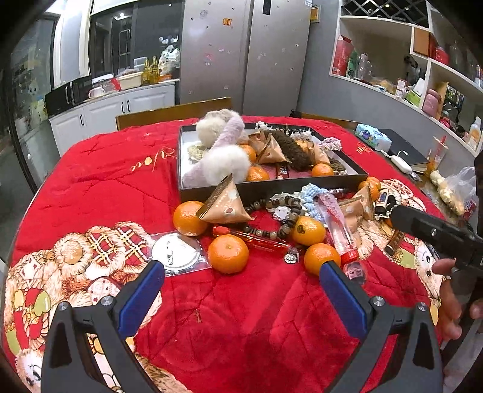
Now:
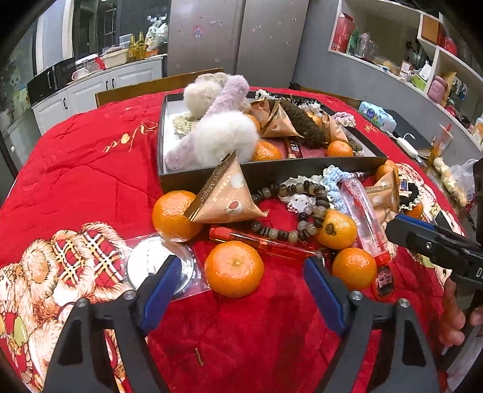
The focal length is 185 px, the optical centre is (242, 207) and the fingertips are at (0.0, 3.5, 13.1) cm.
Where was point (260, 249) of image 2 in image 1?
[248, 242]
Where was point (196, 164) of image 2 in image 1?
[205, 183]
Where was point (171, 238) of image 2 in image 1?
[186, 233]
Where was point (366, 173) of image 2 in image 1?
[346, 189]
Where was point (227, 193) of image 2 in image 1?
[225, 202]
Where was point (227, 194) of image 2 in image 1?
[225, 203]
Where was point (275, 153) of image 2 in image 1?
[263, 176]
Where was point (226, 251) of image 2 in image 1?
[223, 240]
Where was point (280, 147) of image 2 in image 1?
[272, 170]
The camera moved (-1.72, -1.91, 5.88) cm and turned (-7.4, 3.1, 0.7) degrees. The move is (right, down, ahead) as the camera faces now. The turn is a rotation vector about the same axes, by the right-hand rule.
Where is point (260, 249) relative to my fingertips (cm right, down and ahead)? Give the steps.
Same point in image 1: (248, 242)
Lens distortion: small
With the camera's turn undone = (248, 242) rotated by (7.4, -3.1, -0.7) degrees = (238, 218)
Parallax in y = 218 - 249 = -31 px
Pixels from centre = 218 - 207 = 11 px
Depth = (focal length · move down - pixels from centre · move ahead) / parallax = (185 · (-1.91) - 11 · 5.88) / (-31) = (-353.35 - 64.68) / (-31) = -418.03 / (-31) = 13.5 cm
Right of the camera = (x - centre x) · depth / focal length = (260 - 242) · 13.5 / 185 = 1.3 cm
Down from the camera = (y - centre y) · depth / focal length = (249 - 207) · 13.5 / 185 = 3.1 cm
Offset = (right, down, depth) - fingertips = (1.3, 3.1, 13.5) - (0.0, 3.5, 13.1) = (1.3, -0.4, 0.4) cm
Between the fingers? maybe
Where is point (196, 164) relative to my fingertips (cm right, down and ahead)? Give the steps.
Same point in image 1: (205, 183)
Lens distortion: small
With the camera's turn undone = (205, 183) rotated by (7.4, -3.1, -0.7) degrees = (193, 158)
Parallax in y = 158 - 164 = -6 px, too small to triangulate
Depth ≈ 15.7 cm
Right of the camera = (x - centre x) · depth / focal length = (196 - 242) · 15.7 / 185 = -3.9 cm
Down from the camera = (y - centre y) · depth / focal length = (164 - 207) · 15.7 / 185 = -3.6 cm
Offset = (right, down, depth) - fingertips = (-3.9, -3.6, 15.7) - (0.0, 3.5, 13.1) = (-3.9, -7.1, 2.6) cm
Between the fingers? no
